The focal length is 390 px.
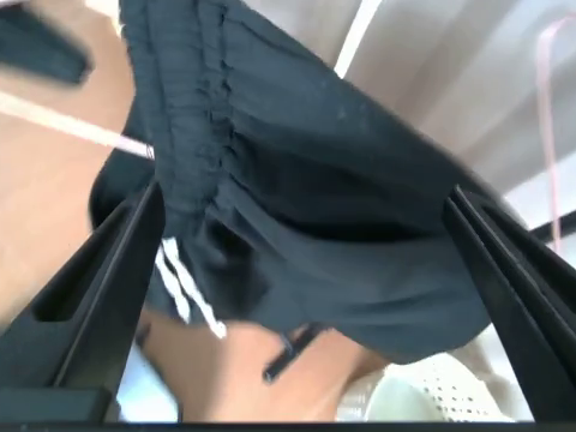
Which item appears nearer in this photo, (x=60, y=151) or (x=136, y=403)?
(x=136, y=403)

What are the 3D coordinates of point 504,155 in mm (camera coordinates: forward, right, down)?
(683, 379, -106)

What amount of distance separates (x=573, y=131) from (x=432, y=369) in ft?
2.38

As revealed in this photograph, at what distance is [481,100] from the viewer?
0.65 meters

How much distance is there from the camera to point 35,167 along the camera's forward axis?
50.65 inches

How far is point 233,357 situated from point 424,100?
35.67 inches

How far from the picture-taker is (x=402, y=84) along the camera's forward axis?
2.557 ft

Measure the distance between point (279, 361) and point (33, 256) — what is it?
835mm

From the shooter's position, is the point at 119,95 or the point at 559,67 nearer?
the point at 559,67

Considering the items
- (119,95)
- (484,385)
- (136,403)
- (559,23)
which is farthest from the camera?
(119,95)

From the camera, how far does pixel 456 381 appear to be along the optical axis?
1019 millimetres

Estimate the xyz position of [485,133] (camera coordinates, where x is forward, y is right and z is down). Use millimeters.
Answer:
(723, 365, -153)

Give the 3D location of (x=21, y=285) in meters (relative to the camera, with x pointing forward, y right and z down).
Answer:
(1.135, -0.809, 0.209)

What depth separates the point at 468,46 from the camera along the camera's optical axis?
1.946 feet

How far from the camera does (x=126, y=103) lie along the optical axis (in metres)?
1.48

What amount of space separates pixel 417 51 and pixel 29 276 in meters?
1.22

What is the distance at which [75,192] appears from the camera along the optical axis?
1286 mm

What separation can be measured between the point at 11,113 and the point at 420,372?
160.6 cm

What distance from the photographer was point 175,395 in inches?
43.76

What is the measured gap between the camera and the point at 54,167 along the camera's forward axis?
1.30 metres

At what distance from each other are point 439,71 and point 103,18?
1543mm

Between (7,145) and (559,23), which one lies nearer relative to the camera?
(559,23)

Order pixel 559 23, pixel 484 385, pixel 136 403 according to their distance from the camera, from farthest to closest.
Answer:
1. pixel 484 385
2. pixel 136 403
3. pixel 559 23
